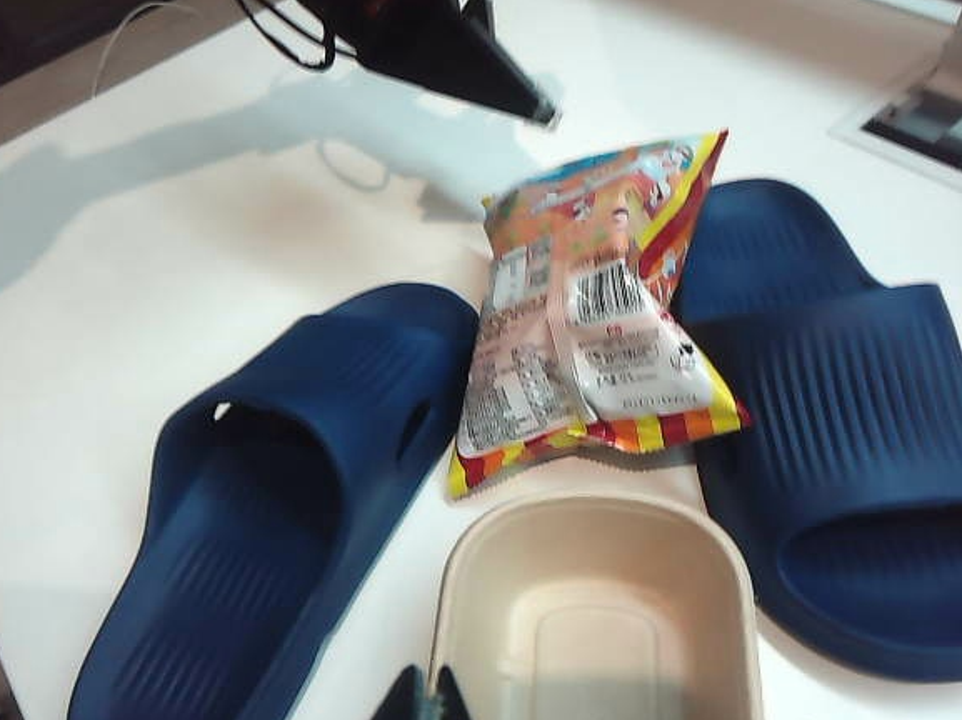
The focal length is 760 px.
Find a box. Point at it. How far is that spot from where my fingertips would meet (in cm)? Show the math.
Where the fingertips would meet: pixel (422, 685), depth ≈ 9.6 cm
Box: pixel (602, 662), depth ≈ 31.3 cm
Ahead = object depth − fingertip depth = 31.3 − 9.6 = 21.7 cm
Right of the fingertips ≈ 5.4 cm
Down from the fingertips ≈ 7.5 cm
Straight-line distance = √(ahead² + right² + down²) = √(21.7² + 5.4² + 7.5²) = 23.6 cm
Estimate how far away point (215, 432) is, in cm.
37.7
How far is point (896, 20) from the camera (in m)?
0.567
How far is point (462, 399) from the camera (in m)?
0.392
